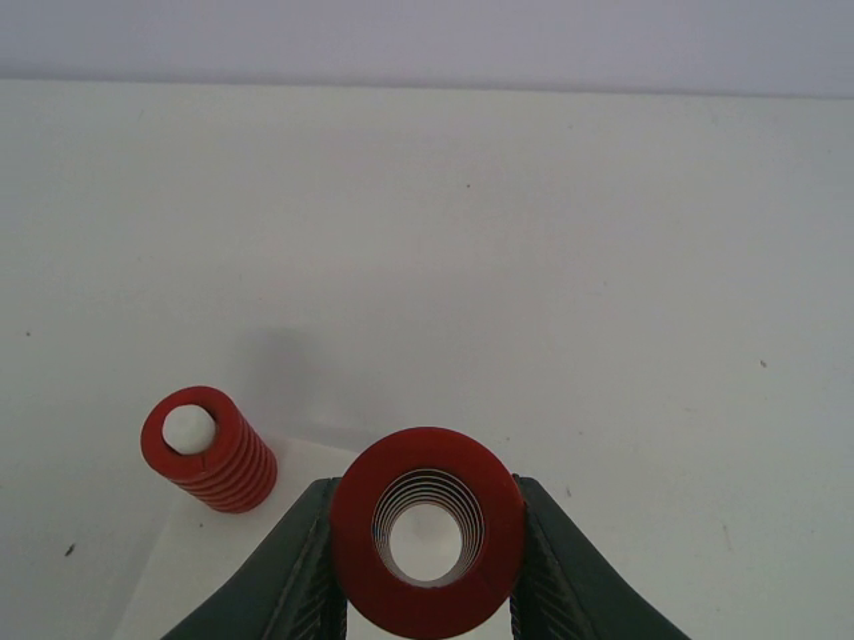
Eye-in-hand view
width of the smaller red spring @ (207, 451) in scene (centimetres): 3.0
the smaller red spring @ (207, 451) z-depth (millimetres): 159
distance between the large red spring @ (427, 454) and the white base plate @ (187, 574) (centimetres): 15.0
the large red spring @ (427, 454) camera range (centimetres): 8.8
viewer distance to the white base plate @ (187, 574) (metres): 0.189
